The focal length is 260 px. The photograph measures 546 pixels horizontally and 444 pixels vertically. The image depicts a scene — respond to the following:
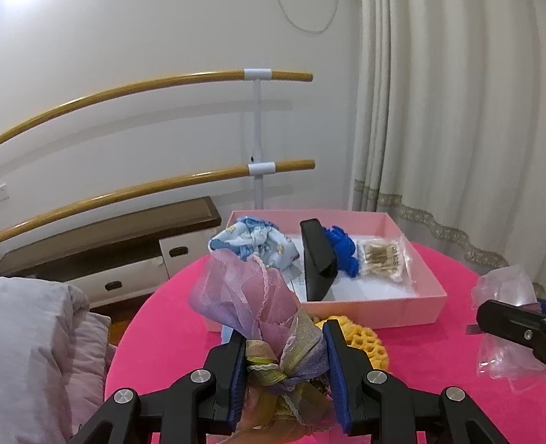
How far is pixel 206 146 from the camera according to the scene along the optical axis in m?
1.429

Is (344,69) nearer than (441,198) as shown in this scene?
No

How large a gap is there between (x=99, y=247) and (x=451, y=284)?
51.78 inches

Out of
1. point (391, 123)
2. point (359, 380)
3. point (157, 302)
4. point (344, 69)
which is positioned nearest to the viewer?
point (359, 380)

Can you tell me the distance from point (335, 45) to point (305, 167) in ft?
2.983

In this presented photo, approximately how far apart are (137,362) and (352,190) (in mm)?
1765

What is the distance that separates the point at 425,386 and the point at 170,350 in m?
0.286

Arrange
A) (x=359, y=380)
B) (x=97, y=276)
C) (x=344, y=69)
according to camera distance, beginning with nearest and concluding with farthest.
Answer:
1. (x=359, y=380)
2. (x=97, y=276)
3. (x=344, y=69)

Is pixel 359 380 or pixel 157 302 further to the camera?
pixel 157 302

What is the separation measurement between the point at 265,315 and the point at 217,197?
1.500 meters

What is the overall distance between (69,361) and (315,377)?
51.2 centimetres

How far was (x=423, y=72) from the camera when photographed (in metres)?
1.007

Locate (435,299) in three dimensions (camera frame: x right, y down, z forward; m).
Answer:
(0.198, 0.089, 0.272)

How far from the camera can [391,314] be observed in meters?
0.279

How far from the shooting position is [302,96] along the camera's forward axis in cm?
150.8

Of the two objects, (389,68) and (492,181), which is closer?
(492,181)

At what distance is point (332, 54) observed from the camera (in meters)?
1.437

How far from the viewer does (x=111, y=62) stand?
1.000 metres

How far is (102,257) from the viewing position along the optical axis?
3.634 feet

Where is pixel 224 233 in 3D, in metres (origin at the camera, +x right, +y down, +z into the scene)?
(-0.067, 0.015, 0.367)

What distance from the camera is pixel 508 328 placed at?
0.092 m

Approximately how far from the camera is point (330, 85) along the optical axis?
1539 millimetres

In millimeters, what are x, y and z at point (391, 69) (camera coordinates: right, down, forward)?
(618, -854, 1179)
